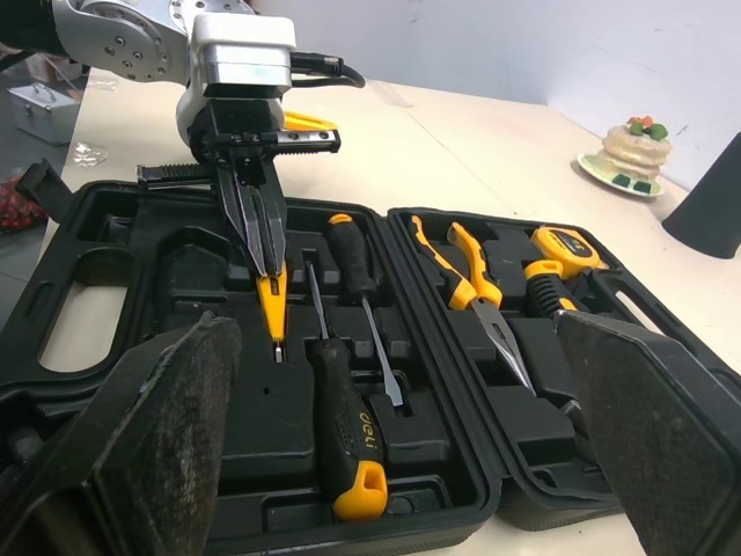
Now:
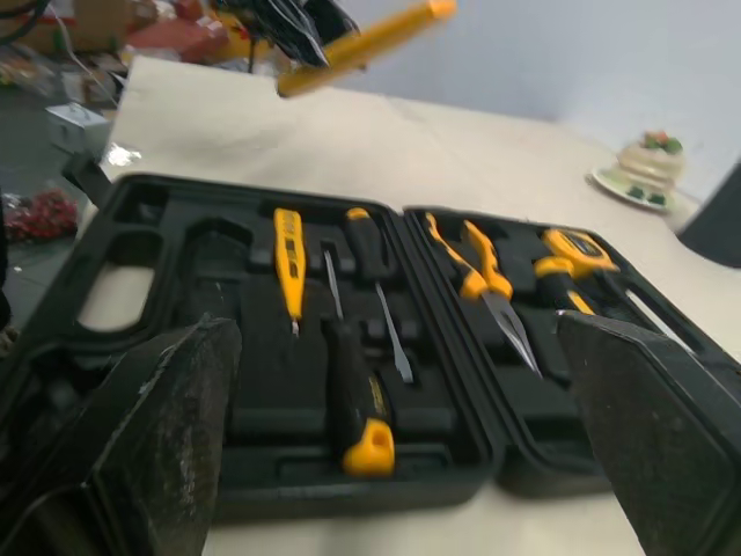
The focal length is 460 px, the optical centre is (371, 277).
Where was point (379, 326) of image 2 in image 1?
[366, 346]
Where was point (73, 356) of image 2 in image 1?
[36, 403]
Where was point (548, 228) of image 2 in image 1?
[537, 227]
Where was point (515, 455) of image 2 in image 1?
[512, 488]
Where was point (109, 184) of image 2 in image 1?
[71, 196]
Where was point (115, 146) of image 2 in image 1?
[78, 145]
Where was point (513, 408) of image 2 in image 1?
[508, 435]
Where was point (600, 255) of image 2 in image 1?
[589, 253]
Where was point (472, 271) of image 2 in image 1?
[461, 279]
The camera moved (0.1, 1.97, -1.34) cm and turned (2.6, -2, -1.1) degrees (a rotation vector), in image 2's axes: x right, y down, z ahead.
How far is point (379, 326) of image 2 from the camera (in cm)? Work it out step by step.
Match in image 1: (366, 346)
Lens distortion: small
Without the rotation = (366, 346) rotated by (-2.6, 2, 1.1) degrees = (381, 368)
Disparity in y = 368 - 326 = 42 px
Pixels from centre = 368 - 277 = 91 px
Depth = (focal length × move down - pixels from centre × move ahead) / disparity = (460 × 1.97 - 91 × (-1.34)) / 42 = (906.2 - (-121.94)) / 42 = 1028.14 / 42 = 24.5 cm
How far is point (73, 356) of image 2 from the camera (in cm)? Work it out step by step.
Match in image 1: (36, 403)
Lens distortion: small
Without the rotation = (36, 403) rotated by (-2.6, 2, 1.1) degrees = (53, 416)
Disparity in y = 416 - 356 = 60 px
Pixels from centre = 416 - 277 = 139 px
Depth = (focal length × move down - pixels from centre × move ahead) / disparity = (460 × 1.97 - 139 × (-1.34)) / 60 = (906.2 - (-186.26)) / 60 = 1092.46 / 60 = 18.2 cm
